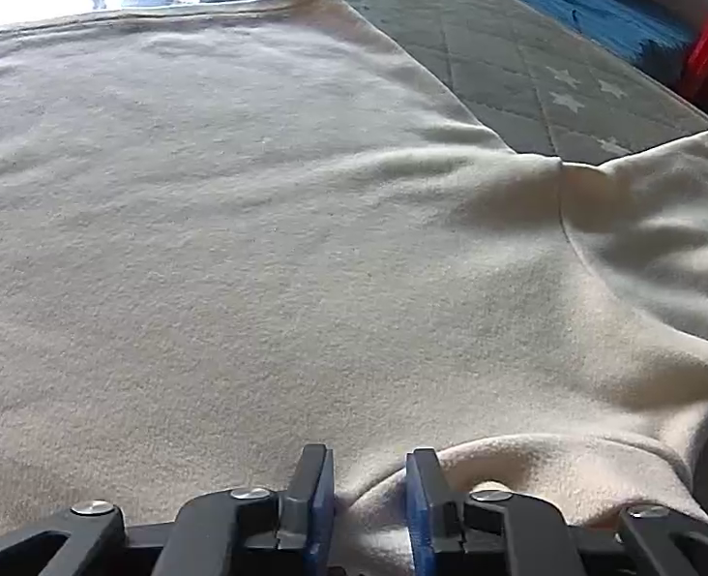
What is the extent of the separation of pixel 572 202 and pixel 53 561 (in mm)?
244

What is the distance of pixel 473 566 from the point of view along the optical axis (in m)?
0.10

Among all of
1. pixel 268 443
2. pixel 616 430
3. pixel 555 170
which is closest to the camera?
pixel 268 443

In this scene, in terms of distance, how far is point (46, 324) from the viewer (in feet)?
0.61

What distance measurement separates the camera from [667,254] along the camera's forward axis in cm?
28.2

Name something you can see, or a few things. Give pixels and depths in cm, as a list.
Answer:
- bench (607, 75): 45.7 cm
- cream shirt (172, 229): 22.9 cm

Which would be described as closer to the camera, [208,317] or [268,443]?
[268,443]

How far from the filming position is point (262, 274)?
22.2 cm

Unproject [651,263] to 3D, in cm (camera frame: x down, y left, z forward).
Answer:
(-1.0, -12.1, 27.5)

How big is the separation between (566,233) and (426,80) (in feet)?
0.39

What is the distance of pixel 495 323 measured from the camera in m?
0.23

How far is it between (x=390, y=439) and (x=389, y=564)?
0.153 ft

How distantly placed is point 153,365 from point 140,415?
18 mm

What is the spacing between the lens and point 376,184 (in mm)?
273

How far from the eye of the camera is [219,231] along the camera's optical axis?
0.23 metres

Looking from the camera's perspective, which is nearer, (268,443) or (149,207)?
(268,443)

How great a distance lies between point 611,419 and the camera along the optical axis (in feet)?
0.67

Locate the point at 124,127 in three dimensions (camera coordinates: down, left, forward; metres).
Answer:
(-0.062, 0.090, 0.266)
